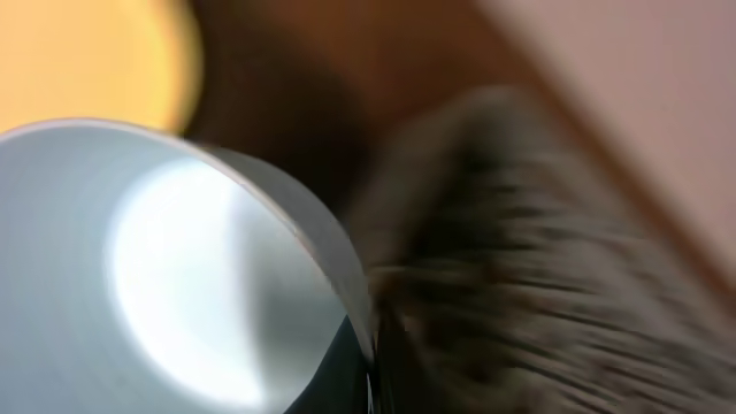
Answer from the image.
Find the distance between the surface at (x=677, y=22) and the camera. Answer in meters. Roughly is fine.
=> 0.29 m
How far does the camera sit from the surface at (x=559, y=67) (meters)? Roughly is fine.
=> 0.37 m
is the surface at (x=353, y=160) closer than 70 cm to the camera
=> yes
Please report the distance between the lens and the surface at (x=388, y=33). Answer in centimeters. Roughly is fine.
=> 34 cm
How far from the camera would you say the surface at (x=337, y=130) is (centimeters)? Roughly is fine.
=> 31 cm
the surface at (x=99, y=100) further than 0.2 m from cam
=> yes
